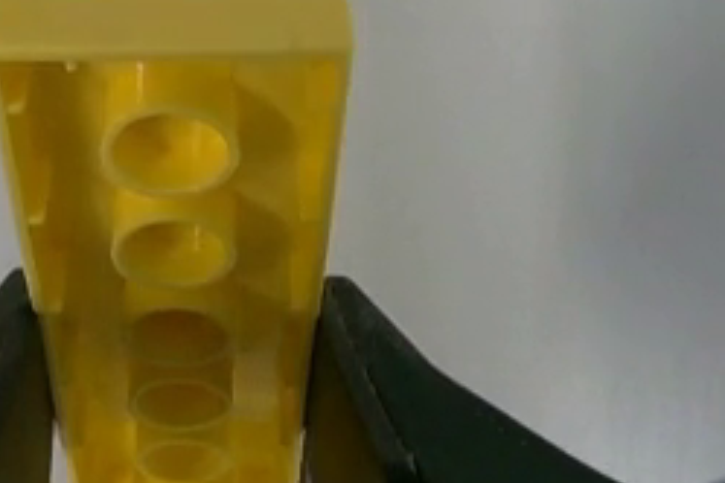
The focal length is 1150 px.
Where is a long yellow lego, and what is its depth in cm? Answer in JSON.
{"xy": [167, 106], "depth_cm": 10.1}
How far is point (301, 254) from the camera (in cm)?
11.9
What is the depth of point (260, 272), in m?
0.122
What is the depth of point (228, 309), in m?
0.127
